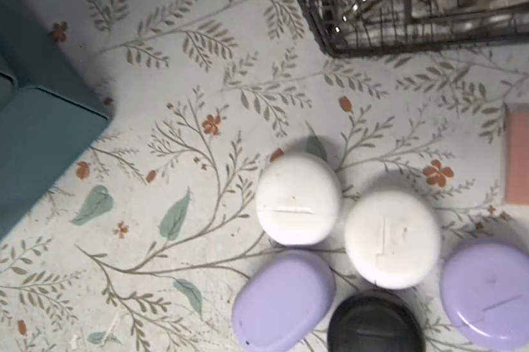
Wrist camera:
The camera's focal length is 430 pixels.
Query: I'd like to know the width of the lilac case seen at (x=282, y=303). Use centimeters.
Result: 3.9 cm
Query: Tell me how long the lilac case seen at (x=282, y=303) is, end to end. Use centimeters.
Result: 5.9 cm
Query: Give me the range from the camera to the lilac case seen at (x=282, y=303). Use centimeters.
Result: 21.8 cm
